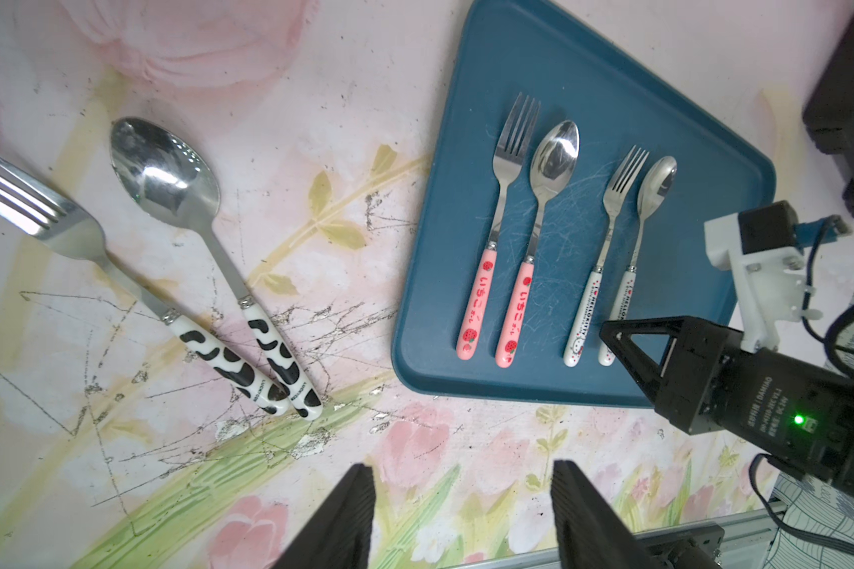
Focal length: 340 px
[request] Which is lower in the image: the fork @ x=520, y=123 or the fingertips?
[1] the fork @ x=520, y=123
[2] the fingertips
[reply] [2] the fingertips
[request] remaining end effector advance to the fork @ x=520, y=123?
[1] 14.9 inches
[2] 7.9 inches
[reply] [2] 7.9 inches
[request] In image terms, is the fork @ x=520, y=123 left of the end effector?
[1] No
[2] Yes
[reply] [1] No
